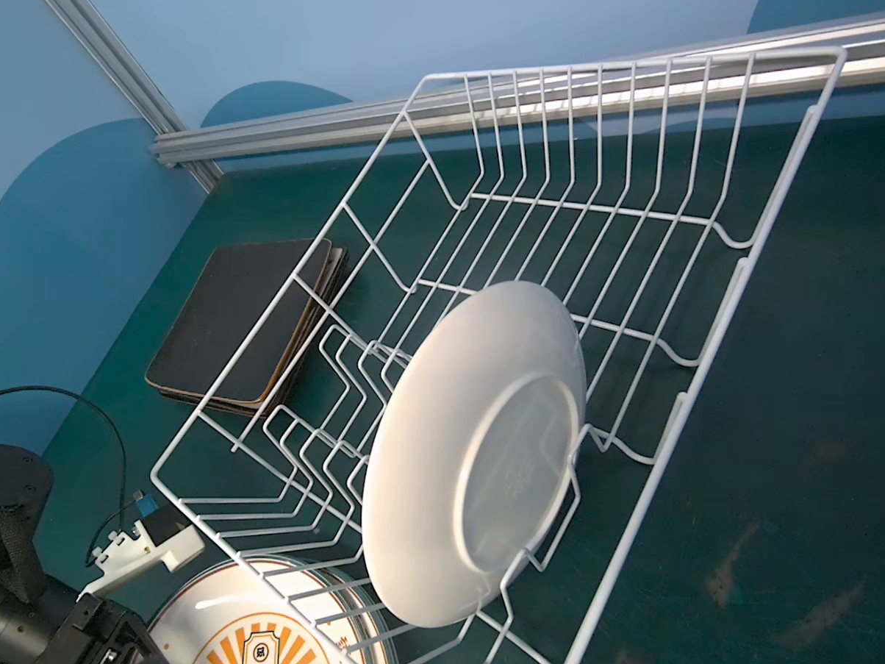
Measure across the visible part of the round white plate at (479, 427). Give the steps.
Actual size ≈ 17.9 cm
Opposite edges: (408, 622), (539, 286)
Apparent size = sqrt((539 - 408)^2 + (622 - 286)^2) = 361 px
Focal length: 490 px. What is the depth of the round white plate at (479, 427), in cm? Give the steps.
Distance = focal length * actual size / apparent size = 490 * 17.9 / 361 = 24.3 cm
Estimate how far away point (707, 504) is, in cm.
32.7
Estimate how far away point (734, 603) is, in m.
0.298
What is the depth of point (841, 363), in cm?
32.9
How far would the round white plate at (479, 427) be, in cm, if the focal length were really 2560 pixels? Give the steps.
Distance = focal length * actual size / apparent size = 2560 * 17.9 / 361 = 126.9 cm
